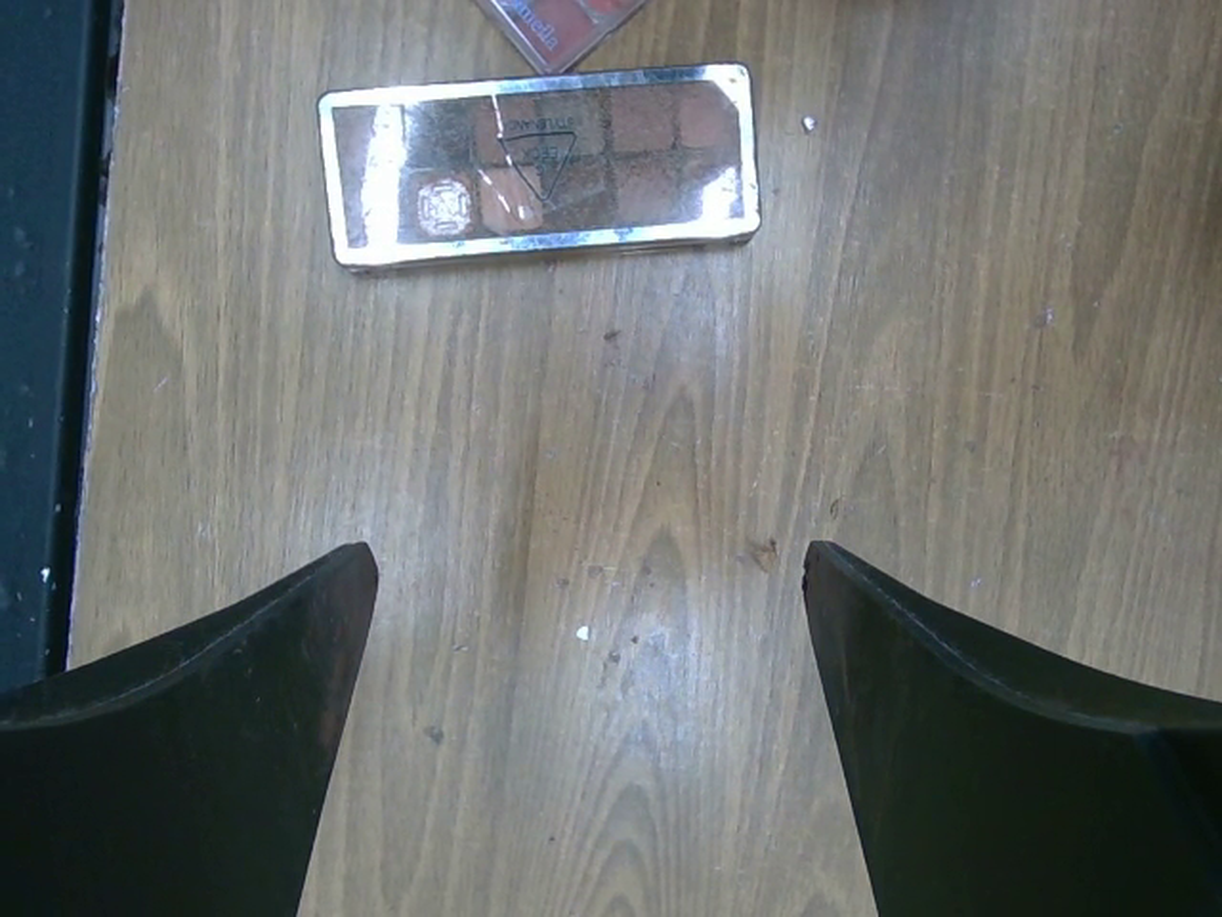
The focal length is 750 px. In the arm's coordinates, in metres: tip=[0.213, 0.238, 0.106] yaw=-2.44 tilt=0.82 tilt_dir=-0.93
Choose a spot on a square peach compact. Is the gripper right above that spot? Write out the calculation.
Square peach compact: pixel (638, 157)
Where the gripper would land: (578, 507)
Gap right in the image ≈ 0.020 m
Gap up in the image ≈ 0.107 m
Image right, in the arm's axes = (cos(yaw), sin(yaw)) = (cos(-2.44), sin(-2.44)) = (-0.764, -0.645)
Image up, in the arm's axes = (-sin(yaw), cos(yaw)) = (0.645, -0.764)
Move = gap right × image right + gap up × image up = 0.020 × (-0.764, -0.645) + 0.107 × (0.645, -0.764) = (0.054, -0.095) m
Goal = tip + move = (0.213, 0.238) + (0.054, -0.095) = (0.267, 0.143) m
Length of the move = √(0.054² + (-0.095)²) = 0.109 m
Lined up (within 0.02 m)? 0.109 ≥ 0.02, so no
